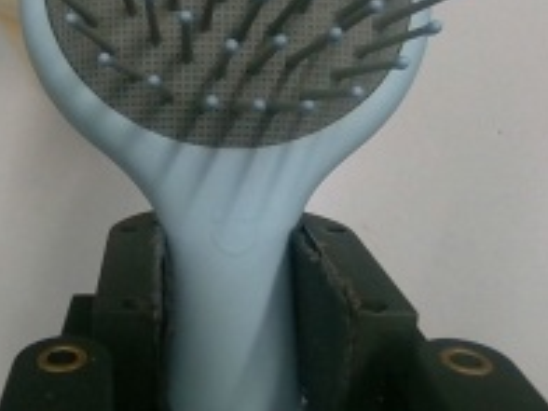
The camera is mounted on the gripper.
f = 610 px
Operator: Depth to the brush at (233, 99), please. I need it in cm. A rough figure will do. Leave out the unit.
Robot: 9
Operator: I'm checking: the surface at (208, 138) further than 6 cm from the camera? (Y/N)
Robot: Y.
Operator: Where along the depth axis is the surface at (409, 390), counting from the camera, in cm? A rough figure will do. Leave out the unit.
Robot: 7
